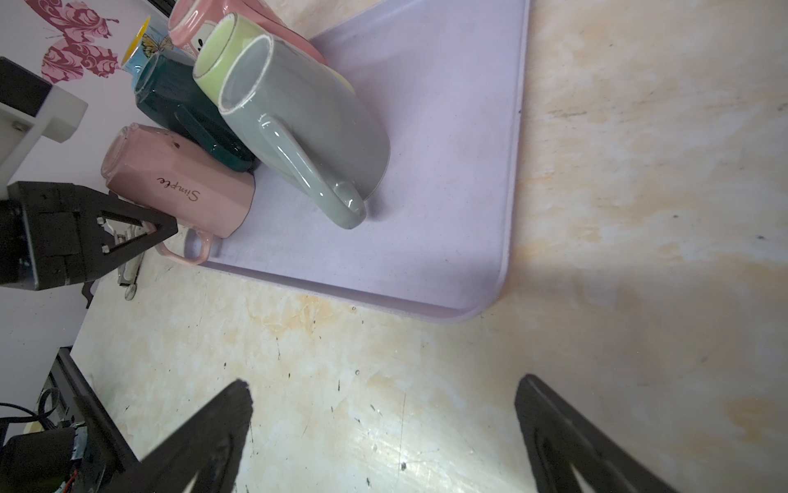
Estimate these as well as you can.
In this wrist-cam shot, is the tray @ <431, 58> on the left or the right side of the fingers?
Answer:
right
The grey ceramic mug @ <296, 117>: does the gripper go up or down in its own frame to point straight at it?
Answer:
up
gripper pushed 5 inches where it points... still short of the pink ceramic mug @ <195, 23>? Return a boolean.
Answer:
true
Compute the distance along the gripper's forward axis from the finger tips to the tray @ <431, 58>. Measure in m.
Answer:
0.209 meters
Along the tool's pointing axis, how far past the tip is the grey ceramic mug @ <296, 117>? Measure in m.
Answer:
0.111 meters
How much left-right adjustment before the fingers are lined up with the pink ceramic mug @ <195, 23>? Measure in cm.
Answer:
16.2 centimeters to the left
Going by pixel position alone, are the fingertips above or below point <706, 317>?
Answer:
below
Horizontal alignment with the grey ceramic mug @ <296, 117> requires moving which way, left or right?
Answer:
left
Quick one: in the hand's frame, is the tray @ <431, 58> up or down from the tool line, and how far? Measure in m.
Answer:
0.109 meters up
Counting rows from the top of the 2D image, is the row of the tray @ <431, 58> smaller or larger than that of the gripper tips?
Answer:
smaller
